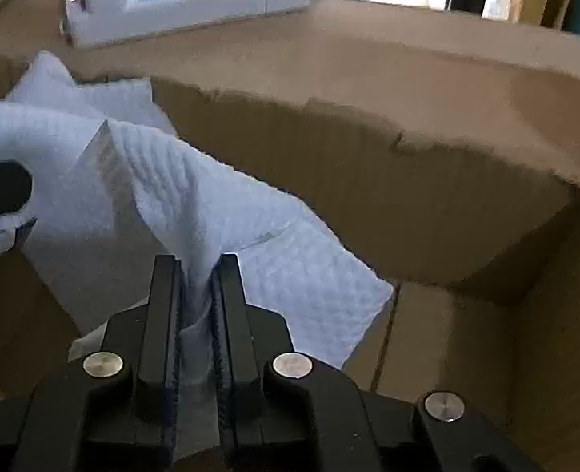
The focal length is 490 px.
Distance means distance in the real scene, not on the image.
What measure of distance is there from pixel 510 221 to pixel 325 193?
7.2 centimetres

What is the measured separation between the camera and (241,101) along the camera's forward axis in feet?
0.55

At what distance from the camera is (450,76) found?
31.0 centimetres

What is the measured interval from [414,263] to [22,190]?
0.15 metres

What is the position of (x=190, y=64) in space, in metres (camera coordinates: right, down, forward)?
(-0.065, -0.112, 0.306)

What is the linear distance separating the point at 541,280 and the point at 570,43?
0.28 m

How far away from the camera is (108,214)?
148mm

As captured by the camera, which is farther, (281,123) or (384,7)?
(384,7)

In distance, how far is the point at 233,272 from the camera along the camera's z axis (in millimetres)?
112

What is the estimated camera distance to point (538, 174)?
6.13 inches

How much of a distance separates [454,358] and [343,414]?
0.411 feet

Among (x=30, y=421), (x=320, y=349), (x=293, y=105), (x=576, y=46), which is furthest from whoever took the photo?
(x=576, y=46)

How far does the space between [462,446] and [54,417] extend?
0.06 meters

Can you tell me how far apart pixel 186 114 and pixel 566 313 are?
0.519 ft

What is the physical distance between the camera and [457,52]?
332 millimetres

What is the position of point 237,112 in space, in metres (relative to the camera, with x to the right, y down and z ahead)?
(-0.019, -0.044, 0.172)

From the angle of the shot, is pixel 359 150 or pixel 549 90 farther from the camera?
pixel 549 90

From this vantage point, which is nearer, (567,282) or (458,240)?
(567,282)

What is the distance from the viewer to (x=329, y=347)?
0.462 ft

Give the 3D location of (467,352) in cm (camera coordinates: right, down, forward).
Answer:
(7.1, 4.8, 18.4)

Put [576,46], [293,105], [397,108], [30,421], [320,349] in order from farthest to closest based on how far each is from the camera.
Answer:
[576,46]
[397,108]
[293,105]
[320,349]
[30,421]

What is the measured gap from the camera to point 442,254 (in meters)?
0.19

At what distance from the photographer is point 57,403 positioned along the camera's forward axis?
66 mm
